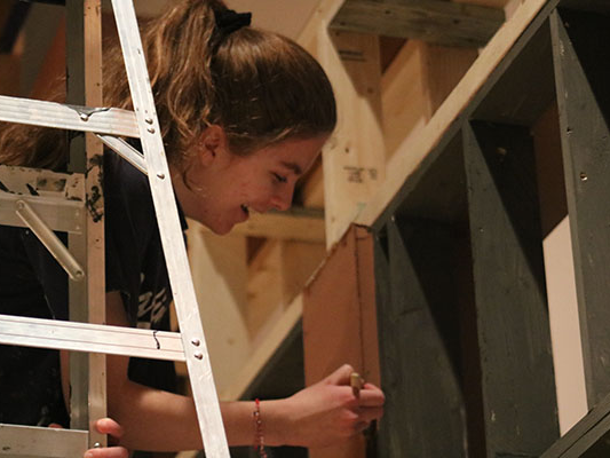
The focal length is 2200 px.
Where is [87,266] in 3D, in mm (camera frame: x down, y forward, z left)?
(49, 2891, 286)

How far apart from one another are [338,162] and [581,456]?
195cm

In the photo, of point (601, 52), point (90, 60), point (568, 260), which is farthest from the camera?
point (568, 260)

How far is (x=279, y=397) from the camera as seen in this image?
594cm

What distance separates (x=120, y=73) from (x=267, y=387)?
224 centimetres

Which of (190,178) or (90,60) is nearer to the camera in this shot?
(90,60)

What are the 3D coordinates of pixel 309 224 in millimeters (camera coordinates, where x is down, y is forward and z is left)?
(-13, 7269, -15)

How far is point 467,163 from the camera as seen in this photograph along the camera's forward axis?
4115 millimetres

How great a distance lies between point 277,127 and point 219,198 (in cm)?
17

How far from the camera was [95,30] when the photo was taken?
3.08 meters

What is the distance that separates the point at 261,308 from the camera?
8002mm

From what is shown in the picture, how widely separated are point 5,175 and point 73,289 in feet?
0.57

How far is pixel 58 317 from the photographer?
310 centimetres

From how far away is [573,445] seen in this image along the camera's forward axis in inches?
128

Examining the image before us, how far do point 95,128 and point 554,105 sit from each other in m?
1.51

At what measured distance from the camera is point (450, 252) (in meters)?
4.75

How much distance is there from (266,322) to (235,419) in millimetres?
4208

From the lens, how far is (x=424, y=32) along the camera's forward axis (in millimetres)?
5078

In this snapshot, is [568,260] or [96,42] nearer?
[96,42]

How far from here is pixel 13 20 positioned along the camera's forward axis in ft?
26.4

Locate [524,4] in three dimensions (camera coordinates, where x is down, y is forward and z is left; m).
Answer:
(-0.39, 3.85, -0.38)

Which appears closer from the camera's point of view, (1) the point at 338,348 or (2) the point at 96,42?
(2) the point at 96,42

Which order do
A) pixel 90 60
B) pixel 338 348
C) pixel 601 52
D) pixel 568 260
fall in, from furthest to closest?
pixel 568 260 → pixel 338 348 → pixel 601 52 → pixel 90 60
